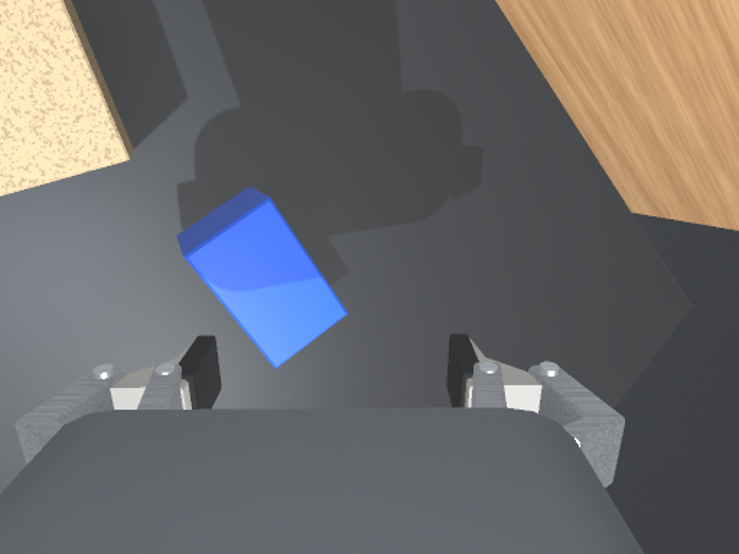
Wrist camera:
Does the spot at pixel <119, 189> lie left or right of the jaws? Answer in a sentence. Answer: For the spot at pixel <119, 189>, it's left.
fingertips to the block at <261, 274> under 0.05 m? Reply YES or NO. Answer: NO
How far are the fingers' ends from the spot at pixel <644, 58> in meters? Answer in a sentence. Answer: That's about 0.369 m.
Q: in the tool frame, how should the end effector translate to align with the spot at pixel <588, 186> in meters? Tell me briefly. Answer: Just 0.168 m to the right and 0.012 m up.
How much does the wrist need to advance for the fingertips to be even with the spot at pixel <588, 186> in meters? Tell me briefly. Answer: Something like 0.226 m.
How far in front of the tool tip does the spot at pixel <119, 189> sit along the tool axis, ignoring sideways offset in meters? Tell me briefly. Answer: 0.108 m in the pointing direction.
